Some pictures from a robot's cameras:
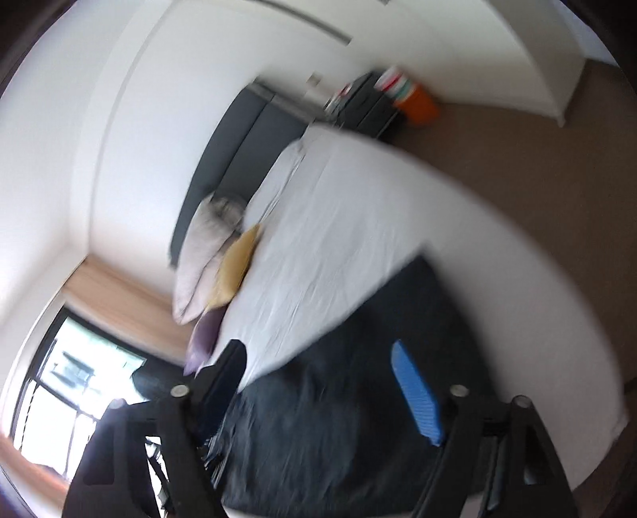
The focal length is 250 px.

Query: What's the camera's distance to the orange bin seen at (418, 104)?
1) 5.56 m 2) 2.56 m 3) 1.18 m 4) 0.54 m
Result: 3
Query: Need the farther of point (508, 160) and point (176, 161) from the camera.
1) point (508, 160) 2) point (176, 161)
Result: 2
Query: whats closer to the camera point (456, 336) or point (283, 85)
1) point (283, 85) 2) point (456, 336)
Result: 2
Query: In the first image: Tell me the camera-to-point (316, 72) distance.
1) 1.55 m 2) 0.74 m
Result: 1
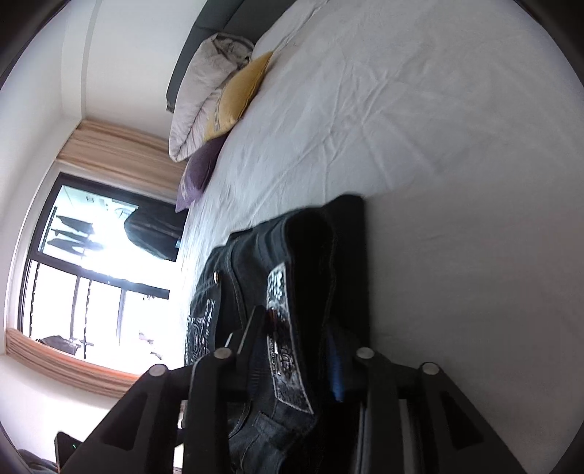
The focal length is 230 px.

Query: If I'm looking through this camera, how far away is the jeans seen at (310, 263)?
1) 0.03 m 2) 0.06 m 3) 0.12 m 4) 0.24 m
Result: 3
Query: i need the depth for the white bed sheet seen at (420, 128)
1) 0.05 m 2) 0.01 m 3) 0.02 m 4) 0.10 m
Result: 4
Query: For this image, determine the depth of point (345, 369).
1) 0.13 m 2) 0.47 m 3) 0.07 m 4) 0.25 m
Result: 3
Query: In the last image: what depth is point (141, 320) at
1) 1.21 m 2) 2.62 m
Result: 2
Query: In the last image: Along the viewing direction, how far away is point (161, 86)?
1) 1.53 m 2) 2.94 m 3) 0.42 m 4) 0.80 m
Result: 1
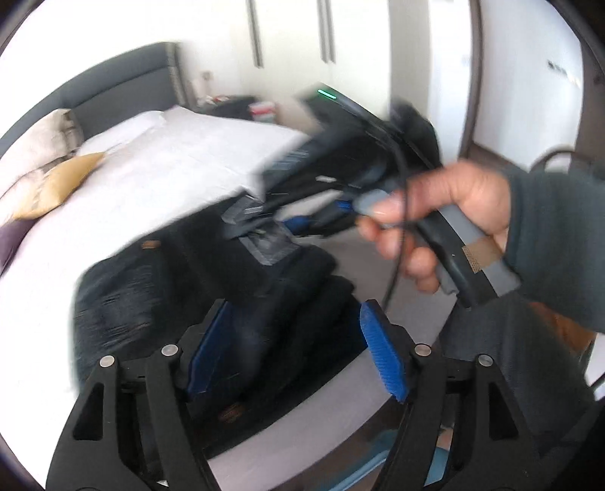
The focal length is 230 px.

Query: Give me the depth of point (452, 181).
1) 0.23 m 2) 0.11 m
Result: 2
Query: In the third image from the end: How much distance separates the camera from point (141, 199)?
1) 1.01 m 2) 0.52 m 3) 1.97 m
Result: 3
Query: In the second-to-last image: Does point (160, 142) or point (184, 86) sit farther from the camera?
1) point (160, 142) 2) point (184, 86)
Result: 1
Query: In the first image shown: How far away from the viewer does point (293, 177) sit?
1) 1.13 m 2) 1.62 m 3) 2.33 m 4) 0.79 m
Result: 1
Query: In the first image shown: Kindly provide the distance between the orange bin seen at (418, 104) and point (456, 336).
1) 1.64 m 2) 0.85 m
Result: 1
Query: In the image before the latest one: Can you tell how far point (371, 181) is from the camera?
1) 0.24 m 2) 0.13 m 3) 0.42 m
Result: 2
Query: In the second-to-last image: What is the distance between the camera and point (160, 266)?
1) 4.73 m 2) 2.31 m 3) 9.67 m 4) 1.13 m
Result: 2
